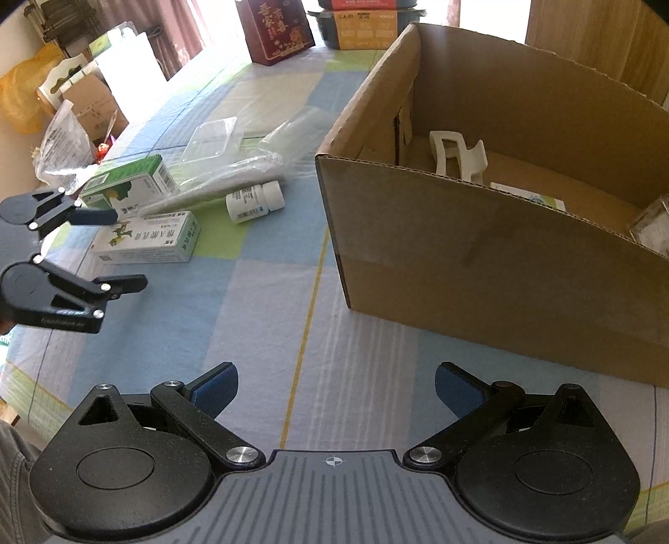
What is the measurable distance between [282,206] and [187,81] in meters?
0.460

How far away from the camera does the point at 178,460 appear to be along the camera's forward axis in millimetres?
51

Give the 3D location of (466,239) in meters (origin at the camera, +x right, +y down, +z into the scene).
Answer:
(0.051, -0.019, 0.110)

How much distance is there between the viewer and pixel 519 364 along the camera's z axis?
17.9 centimetres

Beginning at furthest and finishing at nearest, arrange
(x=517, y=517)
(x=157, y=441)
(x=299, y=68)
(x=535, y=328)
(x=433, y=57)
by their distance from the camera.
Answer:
(x=299, y=68) > (x=433, y=57) > (x=535, y=328) > (x=157, y=441) > (x=517, y=517)

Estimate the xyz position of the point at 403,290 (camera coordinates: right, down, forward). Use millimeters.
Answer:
(37, 0, 163)

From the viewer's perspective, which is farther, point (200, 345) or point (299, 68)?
point (299, 68)

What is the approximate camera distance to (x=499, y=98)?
0.720 feet

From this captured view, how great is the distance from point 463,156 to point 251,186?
0.183m

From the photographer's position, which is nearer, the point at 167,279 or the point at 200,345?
the point at 200,345

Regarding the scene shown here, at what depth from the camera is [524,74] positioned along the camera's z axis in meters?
0.186

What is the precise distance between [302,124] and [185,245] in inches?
6.64

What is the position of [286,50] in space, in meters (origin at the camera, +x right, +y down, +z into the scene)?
(-0.082, -0.419, 0.423)

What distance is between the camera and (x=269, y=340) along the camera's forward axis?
0.692ft

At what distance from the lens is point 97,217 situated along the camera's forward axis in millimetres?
238

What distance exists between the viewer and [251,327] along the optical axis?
0.713 feet

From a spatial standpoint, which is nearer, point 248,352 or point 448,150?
point 248,352

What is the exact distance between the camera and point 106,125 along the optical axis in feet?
2.802

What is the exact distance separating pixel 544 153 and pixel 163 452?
358mm

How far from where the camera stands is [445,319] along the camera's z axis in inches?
6.91

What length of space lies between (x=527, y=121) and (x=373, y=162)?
245 mm

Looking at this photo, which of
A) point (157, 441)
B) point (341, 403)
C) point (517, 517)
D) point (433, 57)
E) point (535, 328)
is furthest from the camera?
point (433, 57)

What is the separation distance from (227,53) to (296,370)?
0.682 metres
